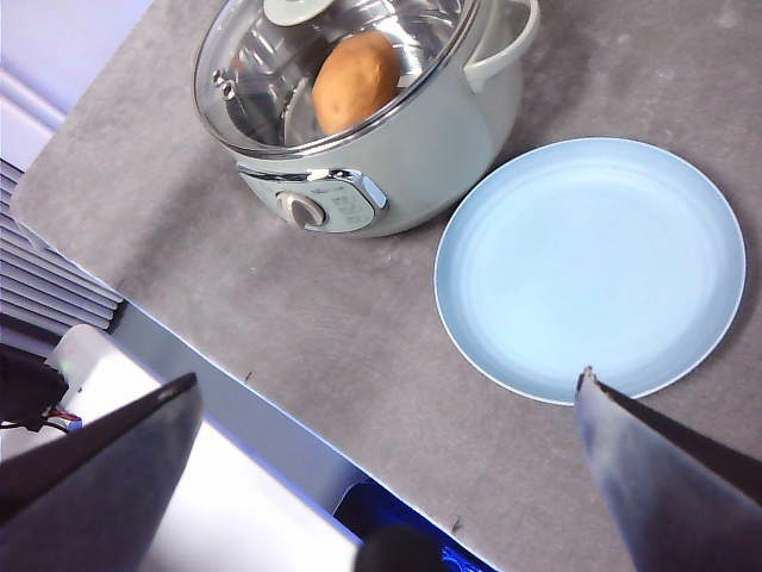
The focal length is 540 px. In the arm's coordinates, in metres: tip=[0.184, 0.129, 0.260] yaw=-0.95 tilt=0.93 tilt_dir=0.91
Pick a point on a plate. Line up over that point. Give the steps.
Plate: at (593, 253)
Spot straight below the gripper: (529, 506)
Gap right in the picture ≈ 0.066 m
Gap up in the picture ≈ 0.167 m
Picture right, in the arm's axes = (cos(yaw), sin(yaw)) = (cos(-0.95), sin(-0.95)) = (0.582, -0.813)
Picture up, in the arm's axes = (-sin(yaw), cos(yaw)) = (0.813, 0.582)
Move = gap right × picture right + gap up × picture up = 0.066 × (0.582, -0.813) + 0.167 × (0.813, 0.582) = (0.174, 0.044) m
Goal = tip + move = (0.184, 0.129) + (0.174, 0.044) = (0.358, 0.173) m
Length of the move = √(0.174² + 0.044²) = 0.179 m
Lined up before the move (within 0.02 m)? 0.179 ≥ 0.02, so no
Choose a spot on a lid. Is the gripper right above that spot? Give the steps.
Lid: at (257, 66)
Spot straight below the gripper: (529, 506)
Gap right in the picture ≈ -0.178 m
Gap up in the picture ≈ 0.352 m
Picture right, in the arm's axes = (cos(yaw), sin(yaw)) = (cos(-0.95), sin(-0.95)) = (0.582, -0.813)
Picture up, in the arm's axes = (-sin(yaw), cos(yaw)) = (0.813, 0.582)
Move = gap right × picture right + gap up × picture up = -0.178 × (0.582, -0.813) + 0.352 × (0.813, 0.582) = (0.183, 0.350) m
Goal = tip + move = (0.184, 0.129) + (0.183, 0.350) = (0.367, 0.479) m
Length of the move = √(0.183² + 0.350²) = 0.395 m
Lined up (within 0.02 m)? 0.395 ≥ 0.02, so no
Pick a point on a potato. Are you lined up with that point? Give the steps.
Potato: at (358, 78)
Spot straight below the gripper: (529, 506)
Gap right in the picture ≈ -0.080 m
Gap up in the picture ≈ 0.298 m
Picture right, in the arm's axes = (cos(yaw), sin(yaw)) = (cos(-0.95), sin(-0.95)) = (0.582, -0.813)
Picture up, in the arm's axes = (-sin(yaw), cos(yaw)) = (0.813, 0.582)
Move = gap right × picture right + gap up × picture up = -0.080 × (0.582, -0.813) + 0.298 × (0.813, 0.582) = (0.196, 0.238) m
Goal = tip + move = (0.184, 0.129) + (0.196, 0.238) = (0.380, 0.367) m
Length of the move = √(0.196² + 0.238²) = 0.308 m
Lined up (within 0.02 m)? 0.308 ≥ 0.02, so no
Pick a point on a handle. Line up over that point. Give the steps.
Handle: at (480, 70)
Spot straight below the gripper: (529, 506)
Gap right in the picture ≈ 0.014 m, ignoring height (the point only appears left of the landing spot because of the viewpoint)
Gap up in the picture ≈ 0.247 m
Picture right, in the arm's axes = (cos(yaw), sin(yaw)) = (cos(-0.95), sin(-0.95)) = (0.582, -0.813)
Picture up, in the arm's axes = (-sin(yaw), cos(yaw)) = (0.813, 0.582)
Move = gap right × picture right + gap up × picture up = 0.014 × (0.582, -0.813) + 0.247 × (0.813, 0.582) = (0.209, 0.132) m
Goal = tip + move = (0.184, 0.129) + (0.209, 0.132) = (0.393, 0.261) m
Length of the move = √(0.209² + 0.132²) = 0.247 m
Lined up before the move (within 0.02 m)? 0.247 ≥ 0.02, so no
